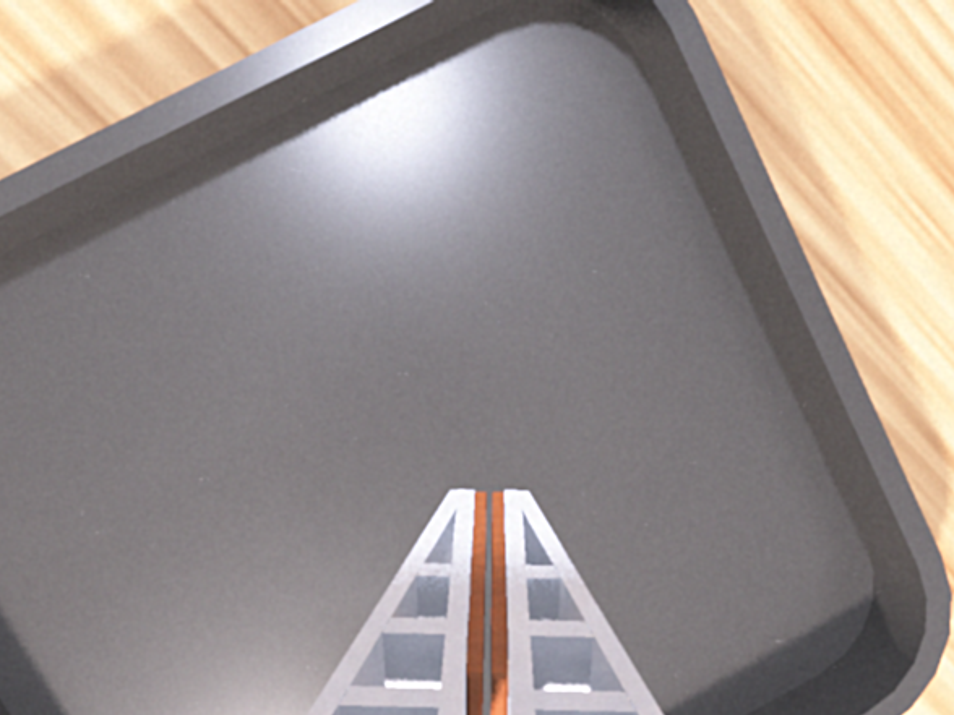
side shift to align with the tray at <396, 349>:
26 millimeters to the left.
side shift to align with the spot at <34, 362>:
121 millimeters to the left.
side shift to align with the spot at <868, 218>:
111 millimeters to the right.
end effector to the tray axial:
89 millimeters.
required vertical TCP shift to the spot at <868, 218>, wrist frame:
25 millimeters up.
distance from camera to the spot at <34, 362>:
188 millimeters.
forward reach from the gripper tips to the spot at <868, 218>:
120 millimeters.
